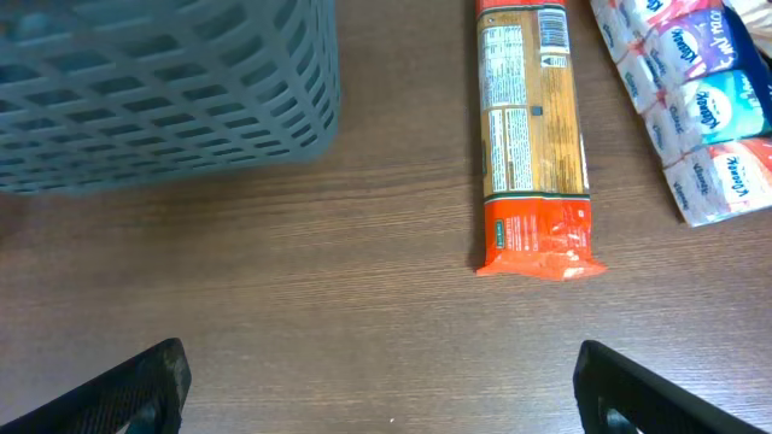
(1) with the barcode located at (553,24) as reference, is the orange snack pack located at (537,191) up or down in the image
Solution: Down.
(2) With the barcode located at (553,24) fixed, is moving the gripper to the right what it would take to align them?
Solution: Yes.
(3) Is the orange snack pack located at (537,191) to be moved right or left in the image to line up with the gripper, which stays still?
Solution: Left.
